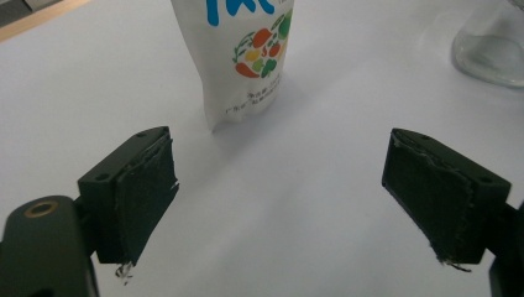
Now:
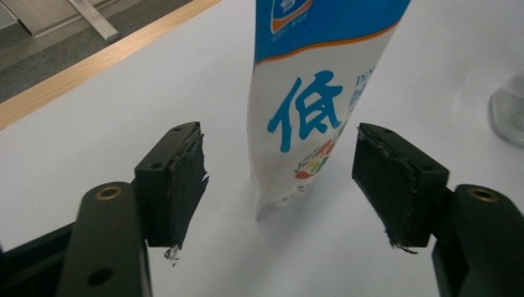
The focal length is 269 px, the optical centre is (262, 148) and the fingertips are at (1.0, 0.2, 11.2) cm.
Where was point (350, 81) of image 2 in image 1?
out of view
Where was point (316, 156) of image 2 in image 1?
[255, 47]
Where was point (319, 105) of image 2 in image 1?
out of view
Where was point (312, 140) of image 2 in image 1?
[242, 18]
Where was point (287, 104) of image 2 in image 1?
out of view
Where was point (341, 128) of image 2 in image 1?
[278, 19]
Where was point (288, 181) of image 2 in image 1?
[229, 74]
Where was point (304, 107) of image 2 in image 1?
out of view
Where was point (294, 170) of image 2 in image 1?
[232, 57]
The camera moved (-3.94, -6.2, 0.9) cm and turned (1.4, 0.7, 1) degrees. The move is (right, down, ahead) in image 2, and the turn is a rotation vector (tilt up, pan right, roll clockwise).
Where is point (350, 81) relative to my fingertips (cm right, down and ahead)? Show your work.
Same point in image 1: out of view, so can't triangulate
Estimated depth ≈ 11.8 cm
Right of the camera = (x - centre x) × depth / focal length = (350 - 262) × 11.8 / 269 = 3.9 cm
Down from the camera = (y - centre y) × depth / focal length = (81 - 148) × 11.8 / 269 = -2.9 cm
Offset = (right, down, depth) - fingertips = (3.9, -2.9, 11.8) - (1.0, 0.2, 11.2) = (2.9, -3.1, 0.6) cm
Between the fingers? no
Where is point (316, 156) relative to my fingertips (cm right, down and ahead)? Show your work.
Same point in image 1: (255, 47)
Lens distortion: small
With the camera's turn undone = (255, 47) rotated by (-1.4, -0.7, -1) degrees = (250, 55)
Parallax in y = 55 - 156 = -101 px
Pixels from centre = 55 - 148 = -93 px
Depth = (focal length × move down - pixels from centre × move ahead) / parallax = (269 × (-6.2) - (-93) × 0.9) / (-101) = (-1667.8 - (-83.7)) / (-101) = -1584.1 / (-101) = 15.7 cm
Right of the camera = (x - centre x) × depth / focal length = (316 - 262) × 15.7 / 269 = 3.2 cm
Down from the camera = (y - centre y) × depth / focal length = (156 - 148) × 15.7 / 269 = 0.5 cm
Offset = (right, down, depth) - fingertips = (3.2, 0.5, 15.7) - (1.0, 0.2, 11.2) = (2.2, 0.3, 4.5) cm
Between the fingers? no
